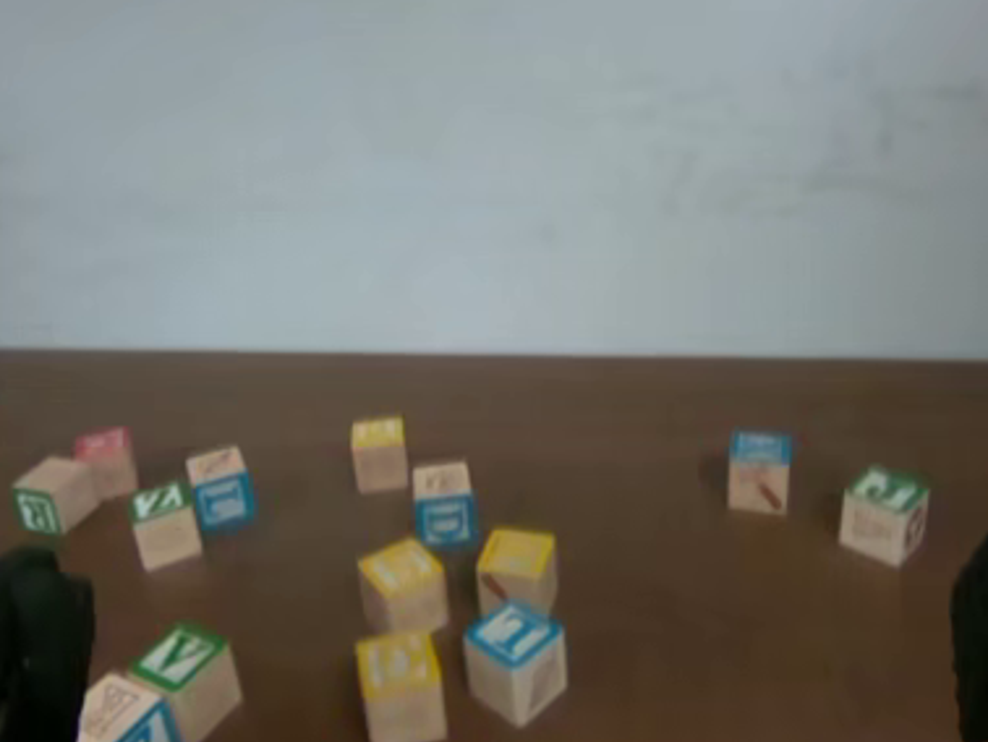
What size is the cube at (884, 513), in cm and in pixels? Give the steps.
True size ~ 4.3 cm
Endpoints: (871, 555), (898, 473)
Apparent size = sqrt((898 - 871)**2 + (555 - 473)**2) = 86 px
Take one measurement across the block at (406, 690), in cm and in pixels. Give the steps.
True size ~ 2.9 cm
Endpoints: (364, 698), (439, 684)
Apparent size = sqrt((439 - 364)**2 + (698 - 684)**2) = 76 px
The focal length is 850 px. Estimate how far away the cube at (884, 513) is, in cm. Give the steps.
Distance from the camera = focal length * true size / apparent size = 850 * 4.3 / 86 = 42.5 cm
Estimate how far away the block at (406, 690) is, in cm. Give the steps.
Distance from the camera = focal length * true size / apparent size = 850 * 2.9 / 76 = 32.4 cm
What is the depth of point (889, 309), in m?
0.601
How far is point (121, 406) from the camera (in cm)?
63.1
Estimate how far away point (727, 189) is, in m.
0.591
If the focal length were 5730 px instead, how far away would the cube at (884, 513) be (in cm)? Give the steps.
Distance from the camera = focal length * true size / apparent size = 5730 * 4.3 / 86 = 286.5 cm
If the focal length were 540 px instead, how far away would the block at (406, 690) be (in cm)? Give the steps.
Distance from the camera = focal length * true size / apparent size = 540 * 2.9 / 76 = 20.6 cm
